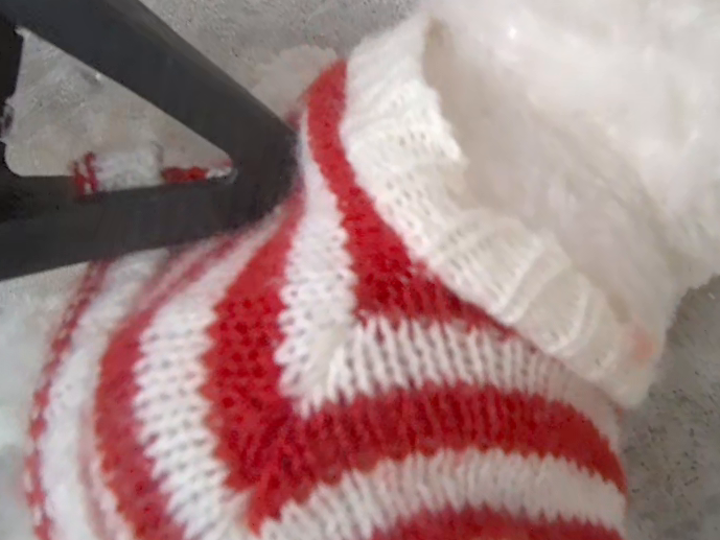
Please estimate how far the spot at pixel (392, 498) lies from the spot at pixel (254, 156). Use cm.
Roughly 6 centimetres.
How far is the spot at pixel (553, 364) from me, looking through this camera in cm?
It's about 11 centimetres away.
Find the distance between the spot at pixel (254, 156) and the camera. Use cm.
Approximately 13 centimetres.
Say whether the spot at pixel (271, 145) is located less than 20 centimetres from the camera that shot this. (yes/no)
Yes.
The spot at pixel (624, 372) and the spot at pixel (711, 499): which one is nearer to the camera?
The spot at pixel (624, 372) is in front.
